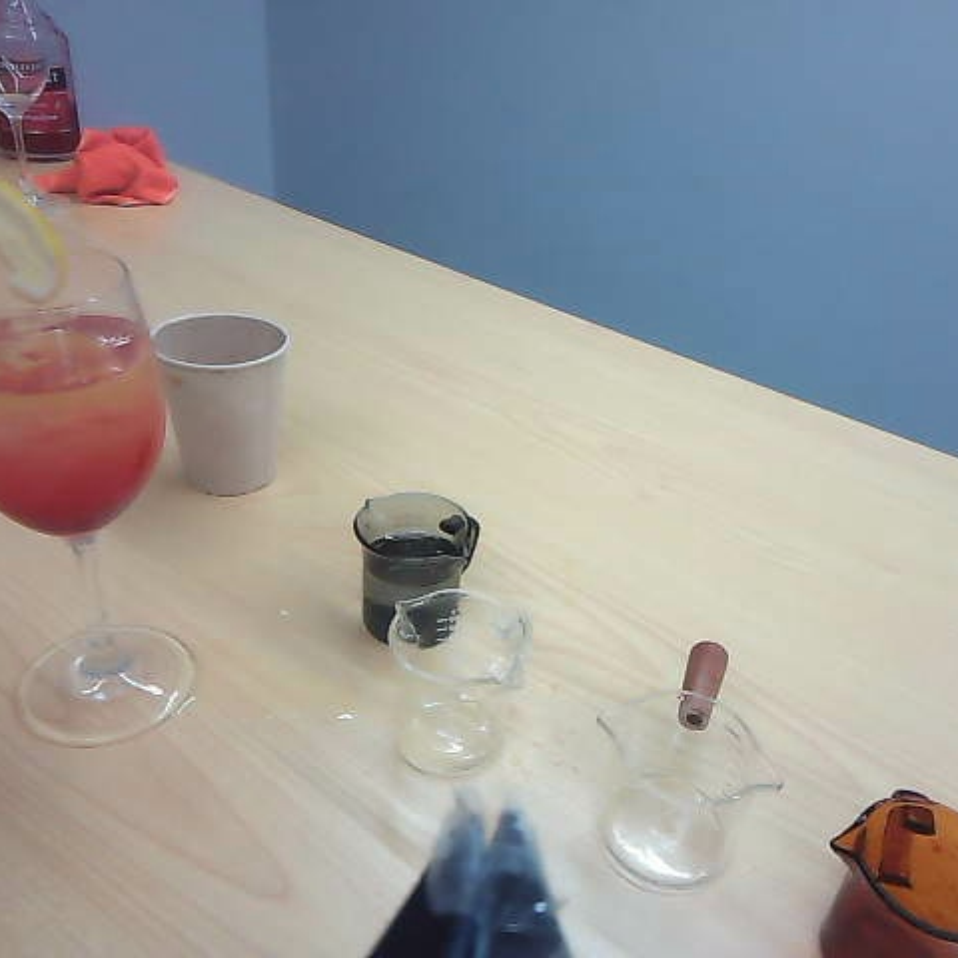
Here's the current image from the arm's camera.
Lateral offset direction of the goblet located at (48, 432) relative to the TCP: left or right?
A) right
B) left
B
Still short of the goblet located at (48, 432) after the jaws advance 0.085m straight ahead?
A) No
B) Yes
B
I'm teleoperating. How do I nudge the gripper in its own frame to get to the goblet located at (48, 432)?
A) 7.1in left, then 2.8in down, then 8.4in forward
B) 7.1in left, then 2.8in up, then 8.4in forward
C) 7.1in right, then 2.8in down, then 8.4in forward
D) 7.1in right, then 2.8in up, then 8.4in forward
A
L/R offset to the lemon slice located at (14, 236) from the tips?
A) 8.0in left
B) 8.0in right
A
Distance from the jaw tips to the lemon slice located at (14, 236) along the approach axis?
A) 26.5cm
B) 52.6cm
A
